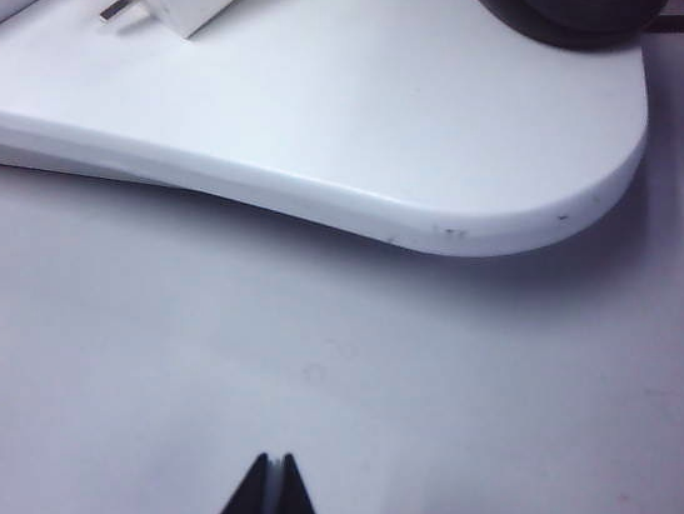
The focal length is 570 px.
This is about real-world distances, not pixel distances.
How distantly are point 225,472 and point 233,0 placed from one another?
162 mm

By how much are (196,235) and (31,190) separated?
76 mm

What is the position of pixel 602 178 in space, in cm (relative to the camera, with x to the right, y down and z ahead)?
(6.5, -2.0, 14.4)

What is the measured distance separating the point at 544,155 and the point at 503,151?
0.010 m

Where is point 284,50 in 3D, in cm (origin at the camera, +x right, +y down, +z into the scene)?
(-1.9, -6.8, 18.7)

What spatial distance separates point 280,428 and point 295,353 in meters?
0.024

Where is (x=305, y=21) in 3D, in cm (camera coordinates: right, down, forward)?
(-1.3, -8.2, 19.6)

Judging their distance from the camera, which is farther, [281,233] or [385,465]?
[281,233]

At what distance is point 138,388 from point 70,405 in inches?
0.82

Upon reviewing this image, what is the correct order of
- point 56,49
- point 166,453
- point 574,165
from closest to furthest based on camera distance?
point 574,165 < point 166,453 < point 56,49

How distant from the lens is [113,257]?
0.210 metres

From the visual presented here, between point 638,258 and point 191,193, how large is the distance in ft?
0.547

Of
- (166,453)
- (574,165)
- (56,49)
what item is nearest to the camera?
(574,165)

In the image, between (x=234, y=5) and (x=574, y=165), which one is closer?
(x=574, y=165)

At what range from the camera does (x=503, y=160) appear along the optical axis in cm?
15.0

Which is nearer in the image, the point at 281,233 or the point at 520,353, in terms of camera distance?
the point at 520,353

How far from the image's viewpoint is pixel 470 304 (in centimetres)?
19.3

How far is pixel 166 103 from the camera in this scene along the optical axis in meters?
0.175

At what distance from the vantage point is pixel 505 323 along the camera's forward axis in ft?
0.616

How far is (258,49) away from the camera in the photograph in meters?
0.188

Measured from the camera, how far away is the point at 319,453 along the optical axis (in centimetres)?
16.7

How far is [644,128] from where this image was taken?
15.3cm

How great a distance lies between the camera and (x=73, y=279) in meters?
0.205
